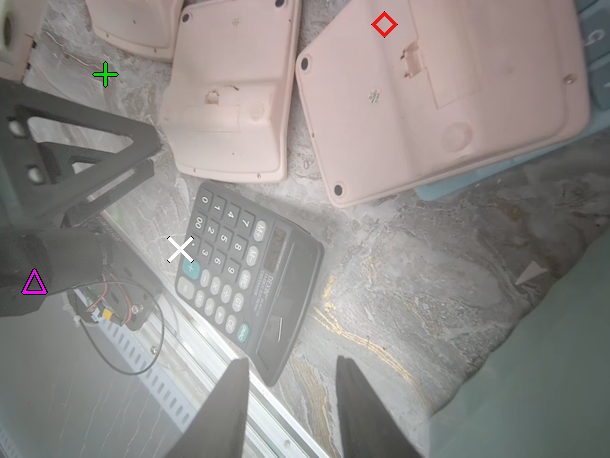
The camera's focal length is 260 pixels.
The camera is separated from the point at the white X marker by 269 mm.
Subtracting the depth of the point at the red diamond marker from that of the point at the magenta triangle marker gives 62 mm.
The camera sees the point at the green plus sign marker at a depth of 274 mm.
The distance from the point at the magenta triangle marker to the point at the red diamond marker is 322 mm.
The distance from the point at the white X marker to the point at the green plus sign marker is 201 mm.
